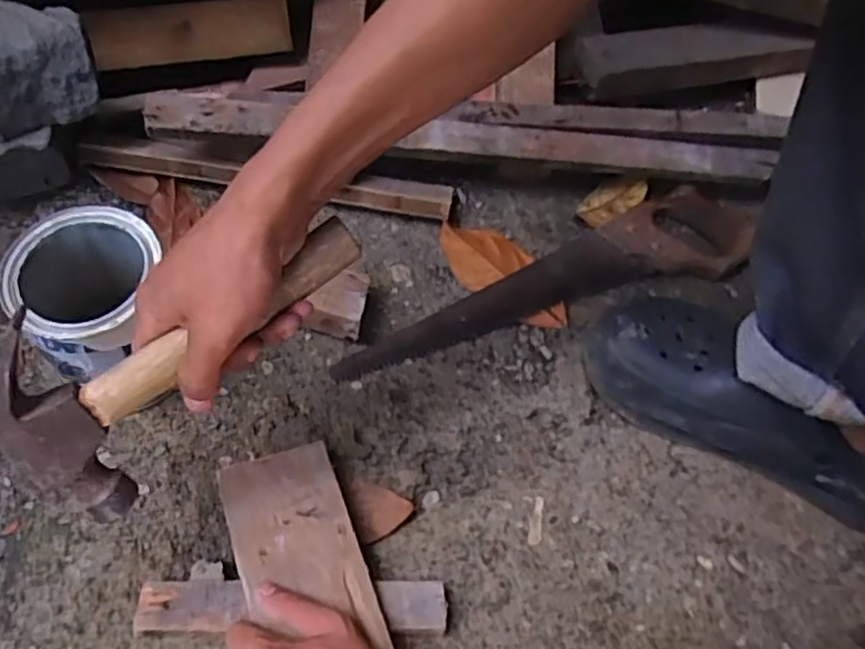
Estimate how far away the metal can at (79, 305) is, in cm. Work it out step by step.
Edge pixels: (78, 205), (78, 385)
Actual size ≈ 13.4 cm
Size in the image = 385 - 205 = 180 px
Focal length ≈ 710 px
Depth = focal length · actual size / size in the image = 710 · 13.4 / 180 = 52.9 cm
